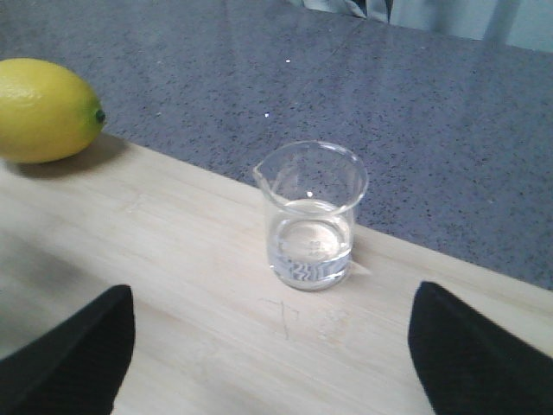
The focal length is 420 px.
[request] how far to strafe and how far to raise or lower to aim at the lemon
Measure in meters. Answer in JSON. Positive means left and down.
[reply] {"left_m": 0.132, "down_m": -0.028}
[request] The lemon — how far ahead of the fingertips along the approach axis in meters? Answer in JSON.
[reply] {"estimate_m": 0.156}
